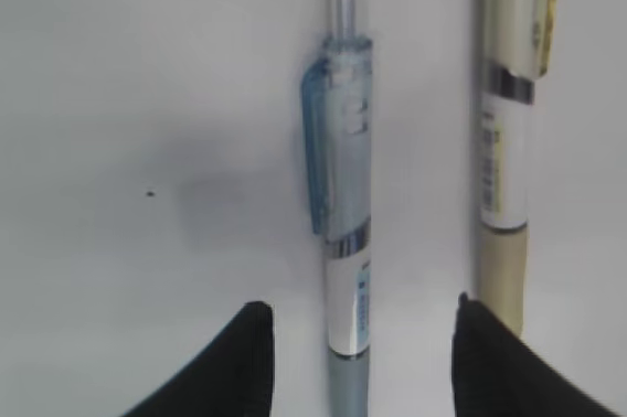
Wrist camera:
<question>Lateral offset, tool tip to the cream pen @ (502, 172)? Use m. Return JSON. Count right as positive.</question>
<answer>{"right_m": 0.032}</answer>
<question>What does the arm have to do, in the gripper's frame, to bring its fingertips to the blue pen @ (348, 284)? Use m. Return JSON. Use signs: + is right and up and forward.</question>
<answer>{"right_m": -0.004, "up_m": 0.002, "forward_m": 0.021}</answer>
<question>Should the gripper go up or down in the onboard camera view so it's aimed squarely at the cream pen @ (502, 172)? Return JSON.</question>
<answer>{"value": "up"}</answer>
